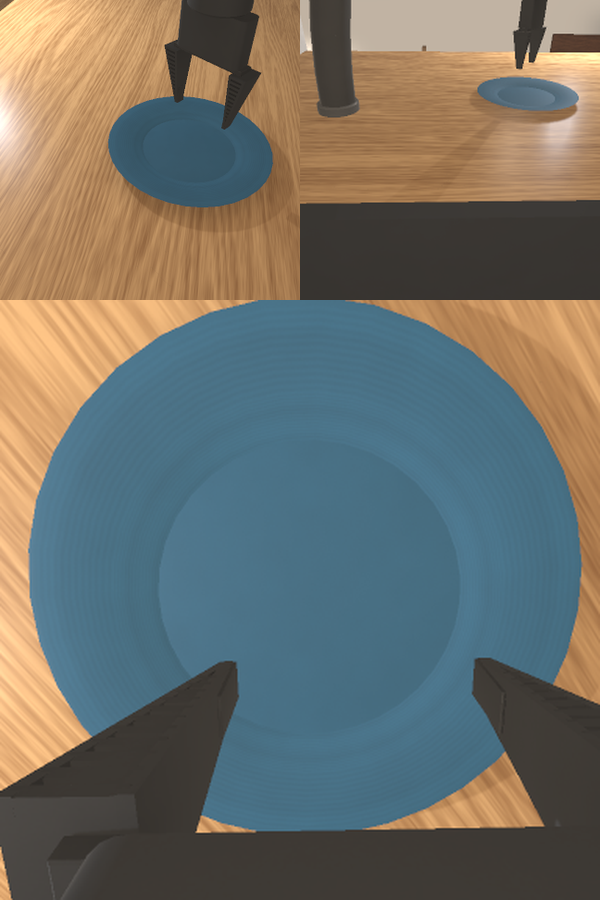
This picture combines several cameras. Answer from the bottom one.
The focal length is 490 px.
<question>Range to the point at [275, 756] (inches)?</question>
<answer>Roughly 9.8 in.</answer>
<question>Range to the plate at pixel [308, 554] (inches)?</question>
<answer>Roughly 9.0 in.</answer>
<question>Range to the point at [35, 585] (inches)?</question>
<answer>Roughly 8.7 in.</answer>
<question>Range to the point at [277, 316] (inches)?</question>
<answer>Roughly 7.6 in.</answer>
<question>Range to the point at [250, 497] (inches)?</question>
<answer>Roughly 8.7 in.</answer>
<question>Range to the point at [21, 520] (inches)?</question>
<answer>Roughly 9.1 in.</answer>
